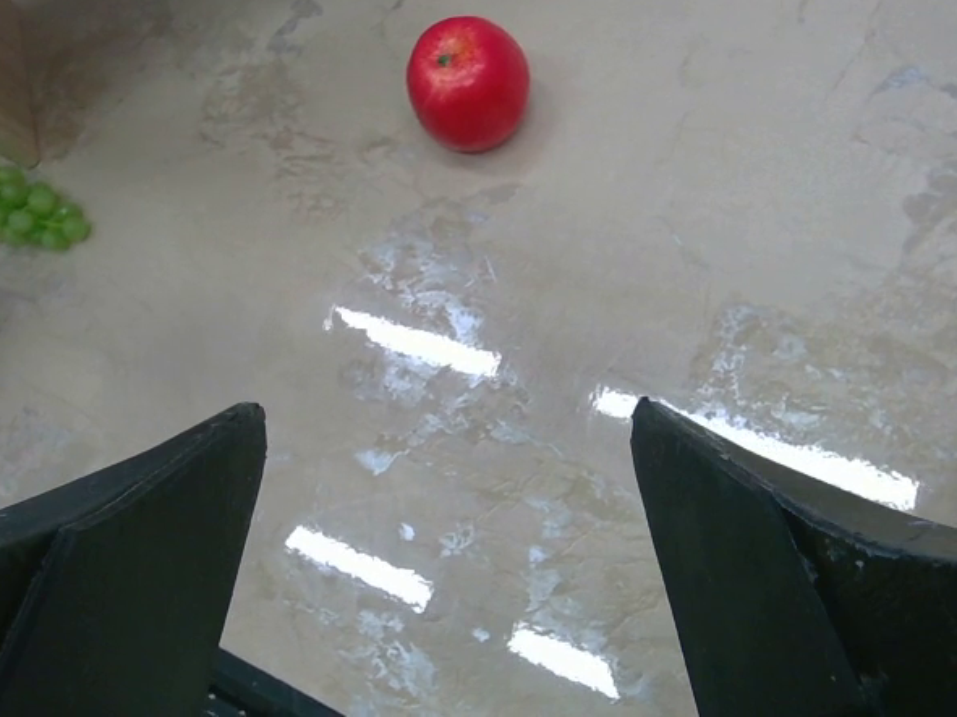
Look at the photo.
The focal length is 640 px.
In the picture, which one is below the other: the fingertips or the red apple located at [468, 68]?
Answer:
the fingertips
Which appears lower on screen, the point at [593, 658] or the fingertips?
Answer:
the point at [593, 658]
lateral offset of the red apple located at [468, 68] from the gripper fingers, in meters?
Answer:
right by 0.011
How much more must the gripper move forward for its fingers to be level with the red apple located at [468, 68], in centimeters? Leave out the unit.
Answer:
27.5
